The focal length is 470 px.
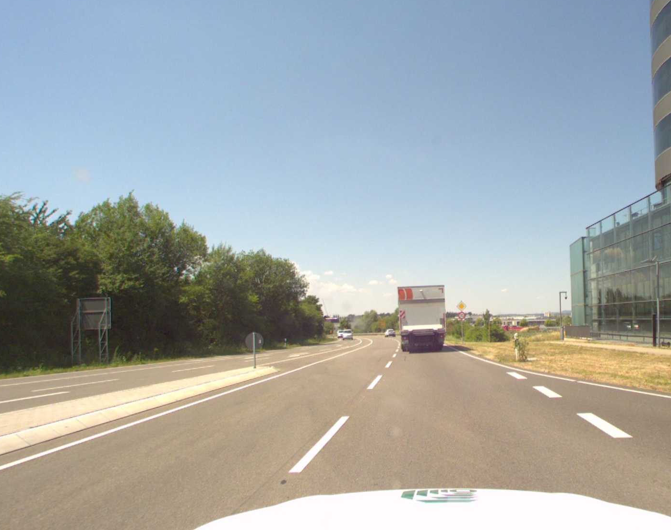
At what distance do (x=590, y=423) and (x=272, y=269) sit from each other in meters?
57.3

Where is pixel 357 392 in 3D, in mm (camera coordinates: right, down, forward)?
(525, 2695, 9835)

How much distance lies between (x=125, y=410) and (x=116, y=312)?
30443mm

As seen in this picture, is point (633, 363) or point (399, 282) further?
point (399, 282)

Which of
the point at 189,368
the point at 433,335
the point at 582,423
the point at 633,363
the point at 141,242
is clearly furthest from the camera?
the point at 141,242

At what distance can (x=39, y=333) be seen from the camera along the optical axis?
107 ft

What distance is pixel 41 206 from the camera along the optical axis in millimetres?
43240

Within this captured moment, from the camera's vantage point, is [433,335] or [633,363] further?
[433,335]

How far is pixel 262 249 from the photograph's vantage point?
2445 inches

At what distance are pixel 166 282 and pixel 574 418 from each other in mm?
38751

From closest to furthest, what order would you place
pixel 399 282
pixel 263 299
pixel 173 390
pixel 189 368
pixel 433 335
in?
pixel 173 390
pixel 189 368
pixel 399 282
pixel 433 335
pixel 263 299

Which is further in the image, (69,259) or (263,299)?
(263,299)

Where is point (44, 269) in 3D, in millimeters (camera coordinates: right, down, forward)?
(-16409, 514, 31676)

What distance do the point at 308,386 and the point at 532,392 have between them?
17.2ft

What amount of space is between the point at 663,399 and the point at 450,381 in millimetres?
4849

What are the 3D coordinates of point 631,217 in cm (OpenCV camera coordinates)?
(1987, -326, 2833)

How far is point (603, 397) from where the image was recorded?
7.51 m

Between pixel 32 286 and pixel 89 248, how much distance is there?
5905 millimetres

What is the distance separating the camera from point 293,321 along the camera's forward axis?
6786cm

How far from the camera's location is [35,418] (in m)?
8.12

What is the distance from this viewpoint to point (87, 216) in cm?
4097

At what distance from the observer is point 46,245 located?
3440cm

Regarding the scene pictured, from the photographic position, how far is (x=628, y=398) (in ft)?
24.1
